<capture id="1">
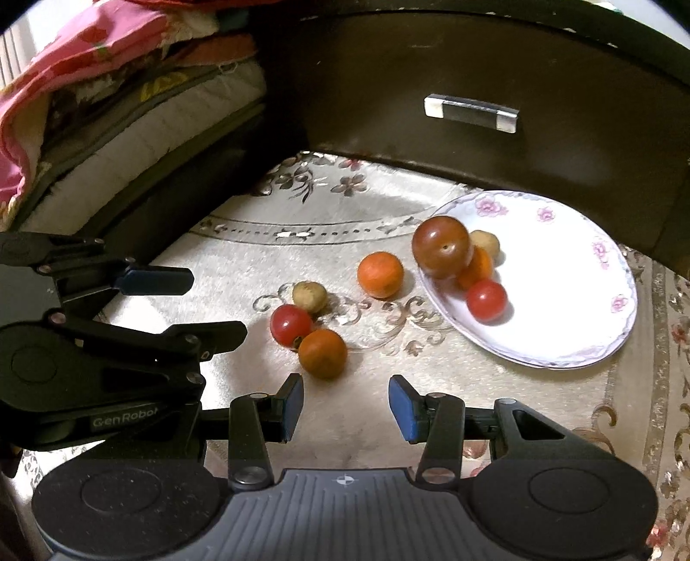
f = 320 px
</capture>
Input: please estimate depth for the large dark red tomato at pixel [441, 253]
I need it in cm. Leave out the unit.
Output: 19
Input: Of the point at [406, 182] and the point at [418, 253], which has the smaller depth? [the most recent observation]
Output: point at [418, 253]
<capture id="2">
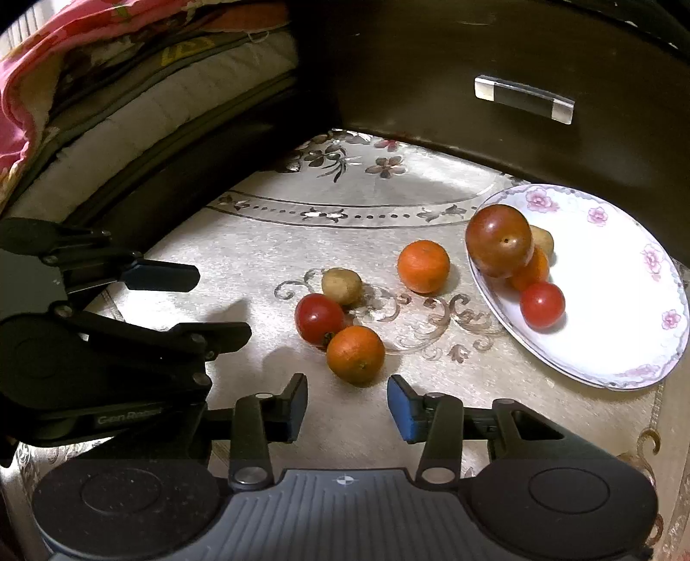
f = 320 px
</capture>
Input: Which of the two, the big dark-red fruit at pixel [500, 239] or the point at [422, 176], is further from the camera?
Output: point at [422, 176]
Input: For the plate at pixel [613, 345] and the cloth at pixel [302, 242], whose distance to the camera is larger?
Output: cloth
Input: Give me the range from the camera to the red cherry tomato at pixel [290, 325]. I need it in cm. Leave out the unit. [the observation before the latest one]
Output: 21
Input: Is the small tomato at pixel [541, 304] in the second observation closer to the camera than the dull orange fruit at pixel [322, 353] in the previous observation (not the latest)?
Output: Yes.
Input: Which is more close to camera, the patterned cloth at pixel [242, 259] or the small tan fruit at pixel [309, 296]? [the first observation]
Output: small tan fruit
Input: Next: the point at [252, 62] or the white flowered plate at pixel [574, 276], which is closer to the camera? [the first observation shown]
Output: white flowered plate at pixel [574, 276]
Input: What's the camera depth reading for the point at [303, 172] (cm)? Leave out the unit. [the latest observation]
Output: 32
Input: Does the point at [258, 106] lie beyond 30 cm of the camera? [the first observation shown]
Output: Yes.
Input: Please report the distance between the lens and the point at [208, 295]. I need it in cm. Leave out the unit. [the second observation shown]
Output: 23
